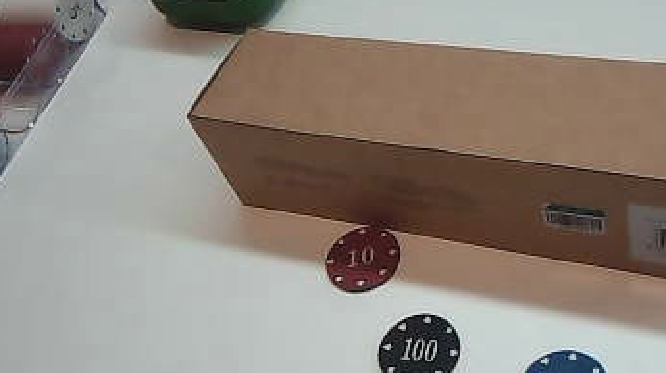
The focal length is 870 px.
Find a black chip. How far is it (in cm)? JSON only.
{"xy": [420, 348], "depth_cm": 40.1}
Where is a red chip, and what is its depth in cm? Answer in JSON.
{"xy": [366, 254], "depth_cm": 43.9}
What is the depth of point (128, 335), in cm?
44.9
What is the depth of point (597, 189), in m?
0.360
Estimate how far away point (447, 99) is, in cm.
39.4
